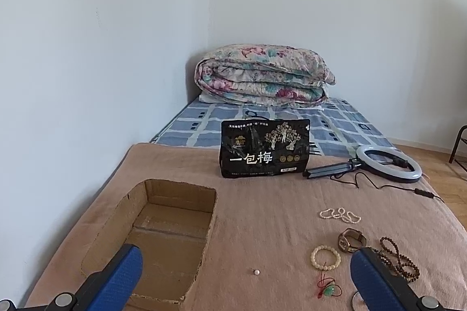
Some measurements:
Question: The cardboard box seen at (165, 217) is fixed in place; which horizontal direction should the black snack bag seen at (255, 147) be shifted to reach it?
Answer: left

Question: Considering only width, is the black snack bag seen at (255, 147) narrow enough to pass between fingers opened to 240 millimeters? (yes/no)
Answer: yes

Question: In the camera image, is the cardboard box seen at (165, 217) up or down from the black snack bag seen at (255, 147)?
Answer: down

